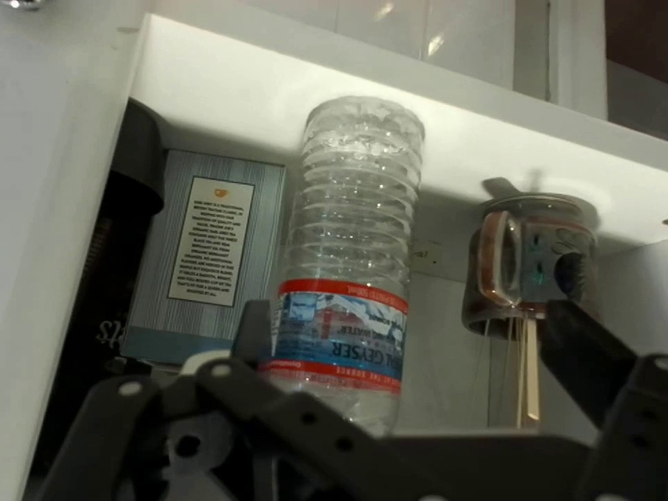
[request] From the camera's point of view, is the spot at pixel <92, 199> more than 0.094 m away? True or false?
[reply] true
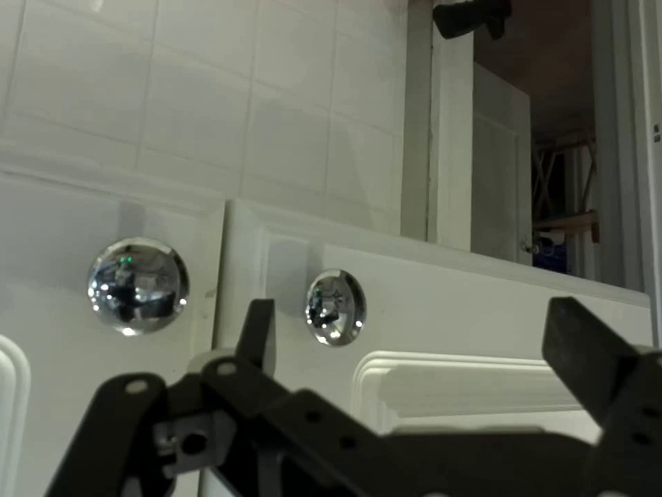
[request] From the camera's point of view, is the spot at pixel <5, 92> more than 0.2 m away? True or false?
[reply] true
